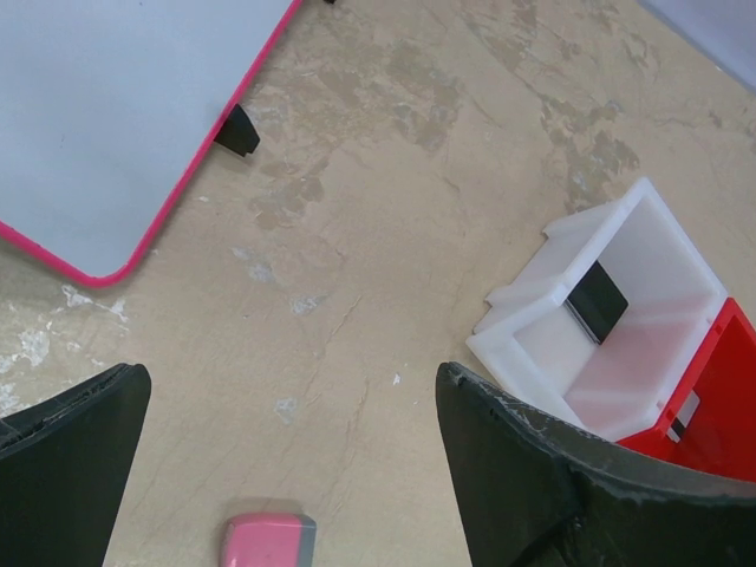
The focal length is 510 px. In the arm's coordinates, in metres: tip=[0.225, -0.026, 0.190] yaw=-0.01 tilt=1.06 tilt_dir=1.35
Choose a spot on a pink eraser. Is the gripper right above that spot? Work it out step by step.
Pink eraser: at (268, 538)
Going straight down, the gripper lands at: (198, 381)
Gap right in the picture ≈ 0.042 m
Gap up in the picture ≈ -0.091 m
Picture right, in the arm's axes = (cos(yaw), sin(yaw)) = (cos(-0.01), sin(-0.01)) = (1.000, -0.010)
Picture up, in the arm's axes = (-sin(yaw), cos(yaw)) = (0.010, 1.000)
Move = gap right × picture right + gap up × picture up = 0.042 × (1.000, -0.010) + (-0.091) × (0.010, 1.000) = (0.041, -0.091) m
New position = tip + move = (0.225, -0.026) + (0.041, -0.091) = (0.266, -0.117) m
Distance to move = √(0.041² + (-0.091)²) = 0.100 m
Lined up (within 0.02 m)? 0.100 ≥ 0.02, so no
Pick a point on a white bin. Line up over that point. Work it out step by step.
White bin: at (601, 384)
Going straight down, the gripper lands at: (198, 381)
Gap right in the picture ≈ 0.313 m
Gap up in the picture ≈ -0.001 m
Picture right, in the arm's axes = (cos(yaw), sin(yaw)) = (cos(-0.01), sin(-0.01)) = (1.000, -0.010)
Picture up, in the arm's axes = (-sin(yaw), cos(yaw)) = (0.010, 1.000)
Move = gap right × picture right + gap up × picture up = 0.313 × (1.000, -0.010) + (-0.001) × (0.010, 1.000) = (0.313, -0.004) m
New position = tip + move = (0.225, -0.026) + (0.313, -0.004) = (0.538, -0.030) m
Distance to move = √(0.313² + (-0.004)²) = 0.313 m
Lined up already (within 0.02 m)? 0.313 ≥ 0.02, so no
